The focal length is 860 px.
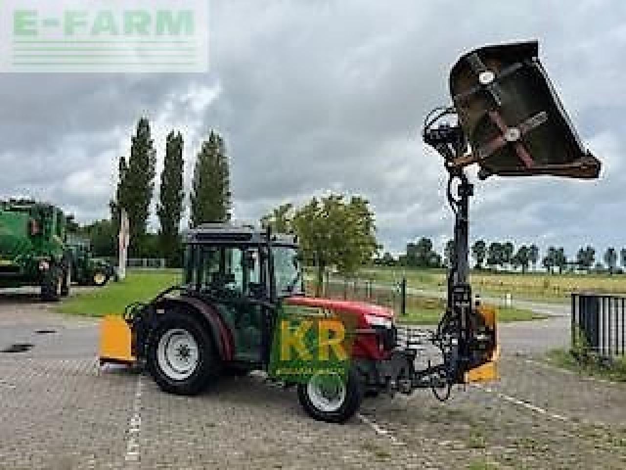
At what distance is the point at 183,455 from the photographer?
812cm

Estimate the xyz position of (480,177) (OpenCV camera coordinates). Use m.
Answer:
(1.82, -0.63, 9.35)

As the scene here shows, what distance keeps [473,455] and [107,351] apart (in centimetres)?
636

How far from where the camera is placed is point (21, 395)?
1093 centimetres

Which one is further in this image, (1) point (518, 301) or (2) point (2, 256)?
(1) point (518, 301)

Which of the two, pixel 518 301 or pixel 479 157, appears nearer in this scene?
pixel 479 157

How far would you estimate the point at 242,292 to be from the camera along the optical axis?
11125 mm

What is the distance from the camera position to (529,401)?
11977mm

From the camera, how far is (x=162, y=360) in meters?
11.6

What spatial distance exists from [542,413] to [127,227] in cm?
3912

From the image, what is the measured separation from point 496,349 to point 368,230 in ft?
106

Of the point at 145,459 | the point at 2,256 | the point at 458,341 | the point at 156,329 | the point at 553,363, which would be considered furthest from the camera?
the point at 2,256

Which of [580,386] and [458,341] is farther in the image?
[580,386]

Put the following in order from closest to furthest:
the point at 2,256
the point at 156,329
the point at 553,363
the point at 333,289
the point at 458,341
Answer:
the point at 458,341 → the point at 156,329 → the point at 553,363 → the point at 2,256 → the point at 333,289

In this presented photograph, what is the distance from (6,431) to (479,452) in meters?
4.86

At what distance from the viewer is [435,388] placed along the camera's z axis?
10.2m

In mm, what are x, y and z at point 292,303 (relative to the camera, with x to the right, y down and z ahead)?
(-253, 851, 10711)

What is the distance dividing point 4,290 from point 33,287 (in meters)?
2.19

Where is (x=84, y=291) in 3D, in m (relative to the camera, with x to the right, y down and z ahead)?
(-9.46, 2.32, 35.62)

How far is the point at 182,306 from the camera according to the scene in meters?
11.5

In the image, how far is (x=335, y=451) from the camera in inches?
336

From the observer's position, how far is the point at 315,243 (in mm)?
40812

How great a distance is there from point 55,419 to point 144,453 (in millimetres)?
1925
